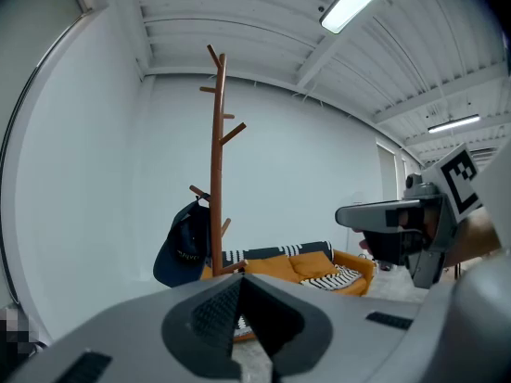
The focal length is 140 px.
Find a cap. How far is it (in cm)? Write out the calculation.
Location: (183, 248)
Opposite edges: (168, 231), (210, 250)
Apparent span = √((210 − 168)² + (250 − 231)²) = 46 px
True span ≈ 13.0 cm
Distance from the camera = focal length × true span / apparent span = 140 × 13.0 / 46 = 39.6 cm
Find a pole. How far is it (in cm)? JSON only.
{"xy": [216, 155], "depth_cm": 36.8}
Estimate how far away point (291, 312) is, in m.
0.06
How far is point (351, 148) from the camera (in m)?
1.64
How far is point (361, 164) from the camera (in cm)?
168.5
